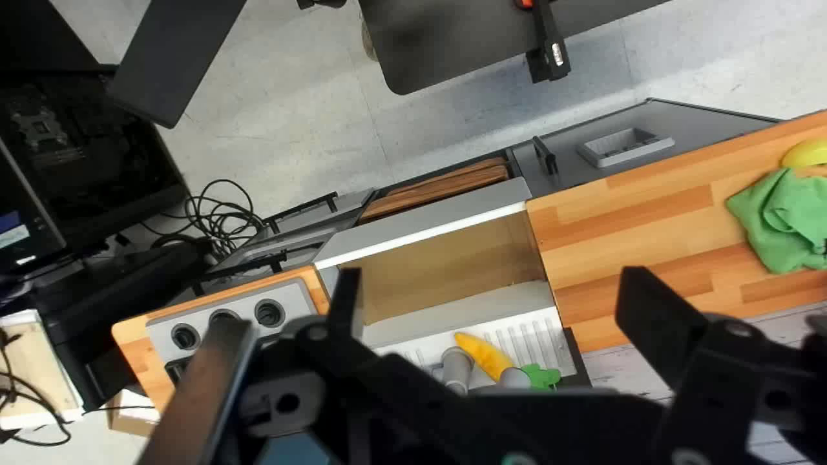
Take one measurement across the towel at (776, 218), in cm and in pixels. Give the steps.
Actual span ≈ 13.3 cm
Opposite edges: (776, 171), (776, 273)
Span in pixels = 273 - 171 = 102 px
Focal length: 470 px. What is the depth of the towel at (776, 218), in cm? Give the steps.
Distance = focal length * actual span / span in pixels = 470 * 13.3 / 102 = 61.3 cm
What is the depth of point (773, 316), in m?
0.651
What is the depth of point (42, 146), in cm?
101.9
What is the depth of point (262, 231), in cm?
125.6
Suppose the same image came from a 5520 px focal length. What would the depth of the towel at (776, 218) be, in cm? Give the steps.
Distance = focal length * actual span / span in pixels = 5520 * 13.3 / 102 = 719.8 cm
